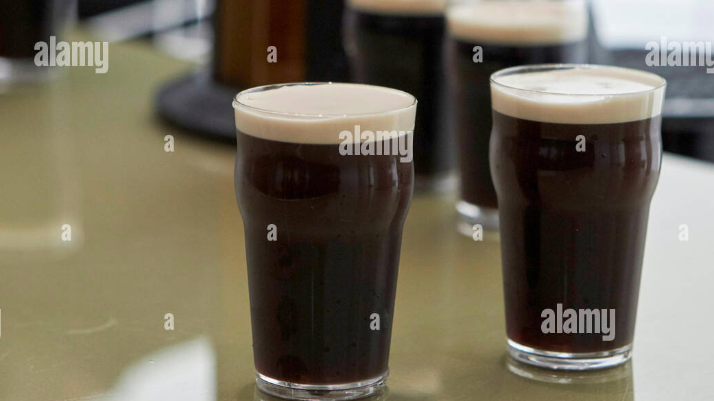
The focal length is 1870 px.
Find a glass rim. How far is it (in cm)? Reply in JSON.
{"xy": [319, 114], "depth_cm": 76.5}
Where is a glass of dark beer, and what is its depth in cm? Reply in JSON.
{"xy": [322, 230], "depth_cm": 76.8}
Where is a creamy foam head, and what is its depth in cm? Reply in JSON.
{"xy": [322, 112], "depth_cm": 78.8}
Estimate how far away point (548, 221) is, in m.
0.820
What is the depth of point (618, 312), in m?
0.823
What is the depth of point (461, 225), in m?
1.043
